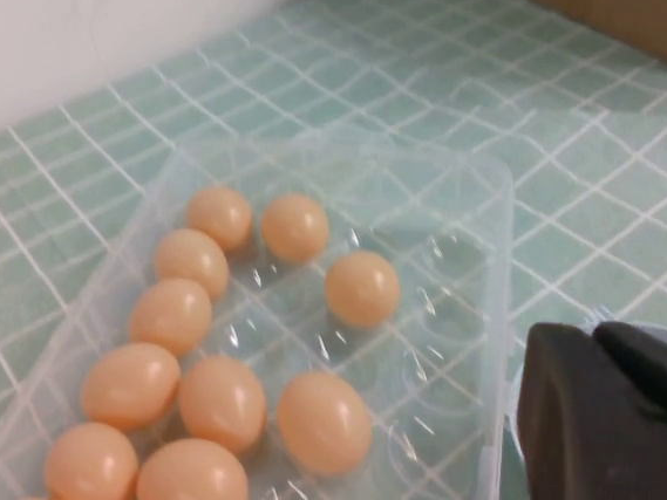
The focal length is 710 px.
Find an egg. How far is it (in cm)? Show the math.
Pixel: (130, 388)
Edges: (116, 428), (144, 343)
Size in the image = sqrt((144 - 116)^2 + (428 - 343)^2) = 89 px
Actual size: about 4.6 cm
Depth = focal length * actual size / size in the image = 710 * 4.6 / 89 = 36.7 cm
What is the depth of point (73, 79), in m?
0.70
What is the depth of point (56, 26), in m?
0.67
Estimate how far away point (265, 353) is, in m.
0.43
